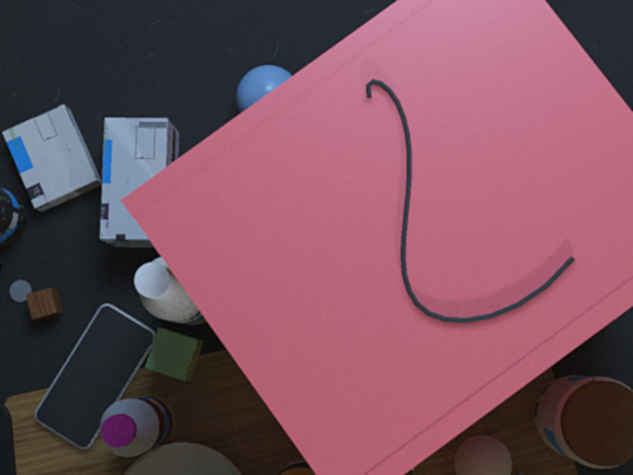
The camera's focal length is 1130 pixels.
- depth at the cube at (x=174, y=354): 113.8 cm
- est. distance the box at (x=51, y=158) to the bottle at (x=136, y=426): 31.1 cm
- far object the box at (x=51, y=158) vs pixel (x=449, y=243): the box at (x=51, y=158)
- the bottle at (x=136, y=426) distance from lens: 104.2 cm
- larger camera distance pixel (x=508, y=66) or pixel (x=109, y=131): pixel (x=109, y=131)
- the cube at (x=174, y=354) to pixel (x=449, y=243) straight line: 46.0 cm
